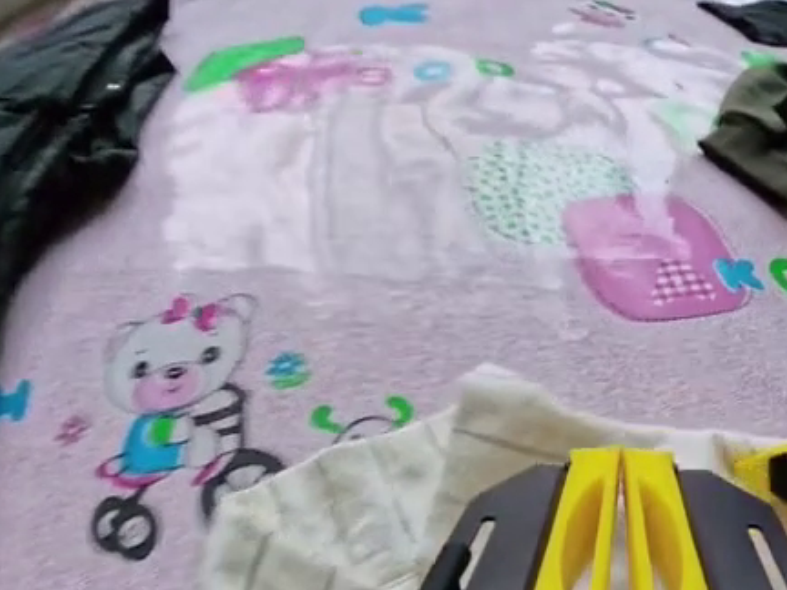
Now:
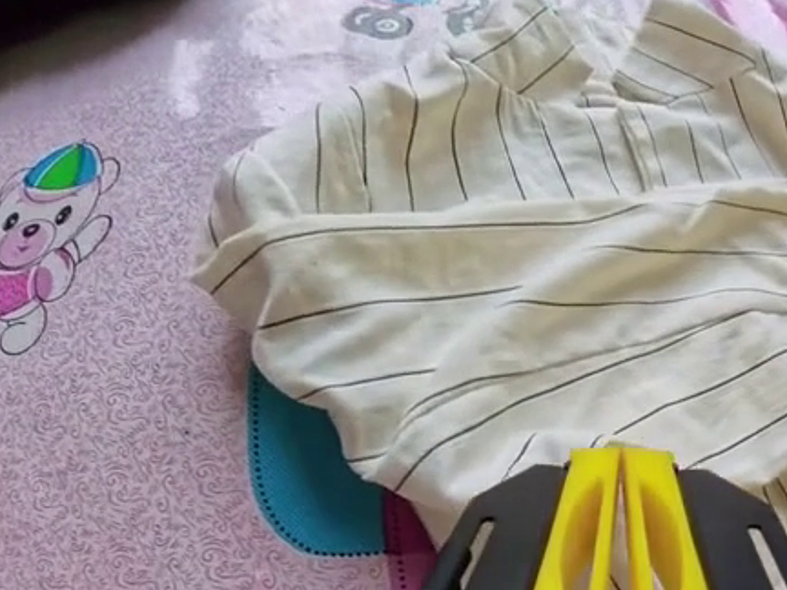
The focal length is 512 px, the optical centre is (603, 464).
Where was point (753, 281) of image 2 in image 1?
out of view
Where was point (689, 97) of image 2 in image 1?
hidden
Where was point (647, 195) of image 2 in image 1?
out of view
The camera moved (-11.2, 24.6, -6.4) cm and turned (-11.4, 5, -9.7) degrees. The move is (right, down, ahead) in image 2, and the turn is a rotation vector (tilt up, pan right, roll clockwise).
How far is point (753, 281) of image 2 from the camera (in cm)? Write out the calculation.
Same point in image 1: out of view, so can't triangulate
Depth ≈ 27.5 cm
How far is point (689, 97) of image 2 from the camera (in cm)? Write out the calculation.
Same point in image 1: hidden, so can't triangulate
Depth ≈ 29.0 cm
